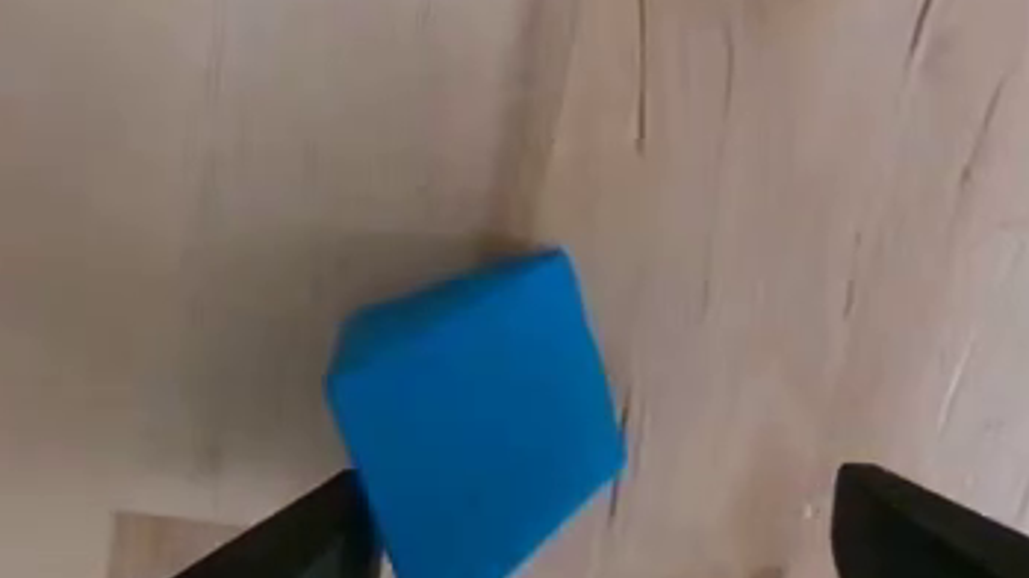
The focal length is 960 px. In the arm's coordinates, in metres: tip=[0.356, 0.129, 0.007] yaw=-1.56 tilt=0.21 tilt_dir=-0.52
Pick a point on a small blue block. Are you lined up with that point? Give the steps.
Small blue block: pixel (467, 381)
Where the gripper would land: (613, 492)
Error right in the picture ~ -0.018 m
Error up in the picture ~ 0.016 m
Picture right, in the arm's axes = (cos(yaw), sin(yaw)) = (cos(-1.56), sin(-1.56)) = (0.011, -1.000)
Picture up, in the arm's axes = (-sin(yaw), cos(yaw)) = (1.000, 0.011)
Move = error right * picture right + error up * picture up = -0.018 * (0.011, -1.000) + 0.016 * (1.000, 0.011) = (0.016, 0.018) m
New position = tip + move = (0.356, 0.129) + (0.016, 0.018) = (0.372, 0.147) m
Length of the move = sqrt(0.016**2 + 0.018**2) = 0.024 m
Lined up (within 0.02 m)? 0.024 >= 0.02, so no
